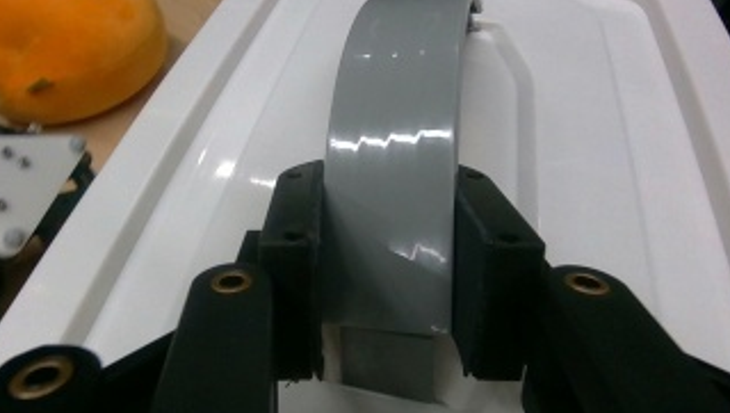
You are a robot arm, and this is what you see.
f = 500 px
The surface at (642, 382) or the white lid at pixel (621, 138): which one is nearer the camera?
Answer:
That would be the surface at (642, 382).
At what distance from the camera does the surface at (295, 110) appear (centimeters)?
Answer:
It's roughly 18 cm from the lens.
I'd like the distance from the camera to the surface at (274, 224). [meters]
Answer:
It's about 0.08 m away.
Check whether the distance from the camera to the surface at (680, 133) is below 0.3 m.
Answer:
Yes
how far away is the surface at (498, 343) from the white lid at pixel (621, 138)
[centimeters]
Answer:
It comes to 12 cm.
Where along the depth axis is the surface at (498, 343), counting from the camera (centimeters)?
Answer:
It's 8 cm away.
